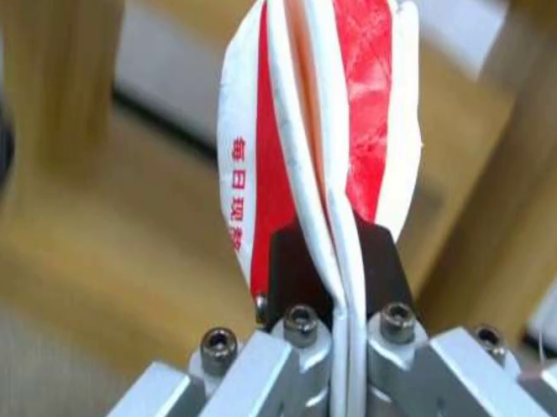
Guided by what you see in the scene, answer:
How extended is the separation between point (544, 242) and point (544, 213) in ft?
0.098

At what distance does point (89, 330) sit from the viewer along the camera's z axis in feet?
2.035

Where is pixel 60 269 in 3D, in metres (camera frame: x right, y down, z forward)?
(-0.315, 0.067, 0.592)

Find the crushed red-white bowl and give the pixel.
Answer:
(319, 127)

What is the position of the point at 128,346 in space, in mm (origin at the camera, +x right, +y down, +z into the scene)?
(-229, 158, 622)

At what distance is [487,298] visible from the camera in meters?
0.456

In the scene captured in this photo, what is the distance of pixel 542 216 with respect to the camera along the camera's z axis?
0.418 m

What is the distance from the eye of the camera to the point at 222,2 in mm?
410

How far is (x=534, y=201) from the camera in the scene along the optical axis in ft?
1.376

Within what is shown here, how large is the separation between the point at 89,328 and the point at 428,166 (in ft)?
1.678

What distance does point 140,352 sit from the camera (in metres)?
0.623

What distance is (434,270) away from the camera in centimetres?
54.5

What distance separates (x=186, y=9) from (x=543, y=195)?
0.393 m

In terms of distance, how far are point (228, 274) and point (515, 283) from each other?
0.457 m

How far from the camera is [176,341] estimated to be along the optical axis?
0.605 meters
